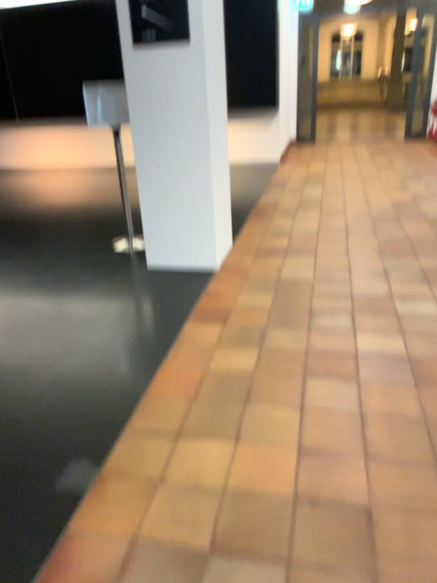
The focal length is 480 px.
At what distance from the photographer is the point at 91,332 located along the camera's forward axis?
3.10 meters

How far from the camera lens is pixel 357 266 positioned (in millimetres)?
3898

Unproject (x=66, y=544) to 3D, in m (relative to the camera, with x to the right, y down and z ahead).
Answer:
(-0.50, 0.86, 1.61)

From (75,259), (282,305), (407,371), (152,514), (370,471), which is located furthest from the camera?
(75,259)

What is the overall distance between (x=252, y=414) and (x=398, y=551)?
83 centimetres

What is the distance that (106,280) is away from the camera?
13.0 feet

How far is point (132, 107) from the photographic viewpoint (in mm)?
3350

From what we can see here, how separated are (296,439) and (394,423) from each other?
44 cm

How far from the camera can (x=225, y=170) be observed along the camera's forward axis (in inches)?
161

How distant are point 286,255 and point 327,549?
2929 mm

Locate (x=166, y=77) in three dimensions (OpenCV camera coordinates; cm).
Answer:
(-35, -140, 324)

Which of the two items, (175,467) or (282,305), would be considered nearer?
(175,467)

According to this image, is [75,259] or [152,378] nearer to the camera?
[152,378]

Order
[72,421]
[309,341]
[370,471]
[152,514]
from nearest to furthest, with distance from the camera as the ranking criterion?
[152,514] → [370,471] → [72,421] → [309,341]

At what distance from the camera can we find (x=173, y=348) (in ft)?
9.30

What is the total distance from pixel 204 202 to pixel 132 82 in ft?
3.14

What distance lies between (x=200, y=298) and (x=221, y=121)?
1422 millimetres

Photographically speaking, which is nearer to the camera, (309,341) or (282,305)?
(309,341)

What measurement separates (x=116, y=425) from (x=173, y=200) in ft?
6.18

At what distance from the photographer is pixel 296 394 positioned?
2316 mm

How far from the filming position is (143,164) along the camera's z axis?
3533 mm

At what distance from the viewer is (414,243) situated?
4367 mm

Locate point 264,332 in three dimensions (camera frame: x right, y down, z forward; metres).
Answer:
(0.28, 0.29, 2.94)
